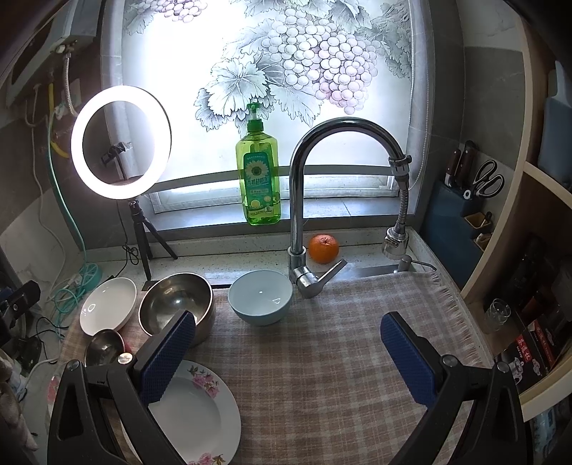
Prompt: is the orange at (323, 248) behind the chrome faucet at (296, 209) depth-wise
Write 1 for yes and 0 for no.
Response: 1

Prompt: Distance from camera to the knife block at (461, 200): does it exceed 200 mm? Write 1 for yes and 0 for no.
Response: 1

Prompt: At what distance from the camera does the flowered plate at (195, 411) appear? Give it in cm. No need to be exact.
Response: The flowered plate at (195, 411) sits about 24 cm away.

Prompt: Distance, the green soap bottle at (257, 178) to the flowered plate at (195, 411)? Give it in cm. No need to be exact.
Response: I get 45 cm.

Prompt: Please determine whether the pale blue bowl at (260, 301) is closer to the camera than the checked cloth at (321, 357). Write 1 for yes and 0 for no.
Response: 0

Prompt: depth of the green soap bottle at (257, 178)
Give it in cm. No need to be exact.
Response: Around 46 cm.

